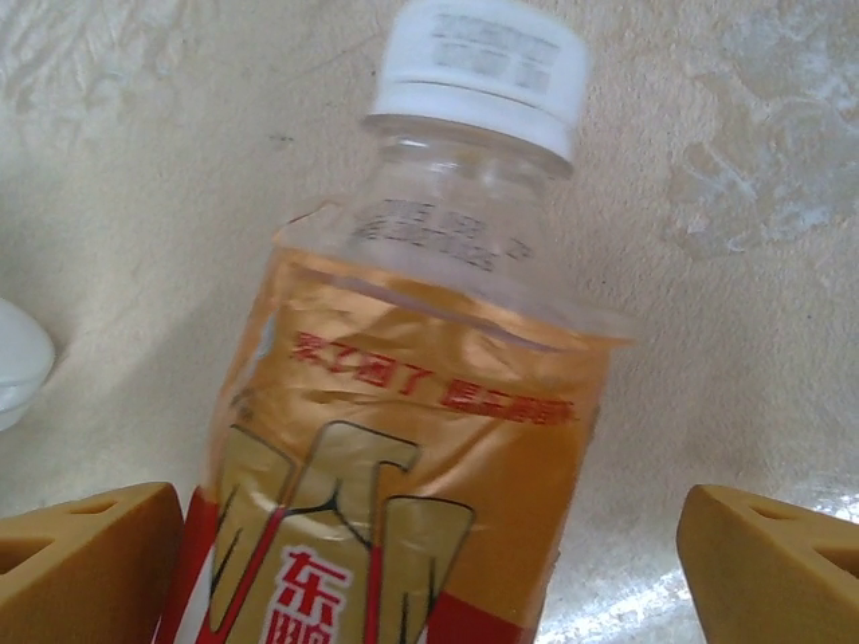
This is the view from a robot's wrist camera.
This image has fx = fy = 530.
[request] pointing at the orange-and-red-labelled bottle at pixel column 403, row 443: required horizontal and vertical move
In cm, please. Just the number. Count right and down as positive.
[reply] -0.3, -3.4
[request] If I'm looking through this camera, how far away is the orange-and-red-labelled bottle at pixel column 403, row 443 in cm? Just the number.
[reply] 5.8
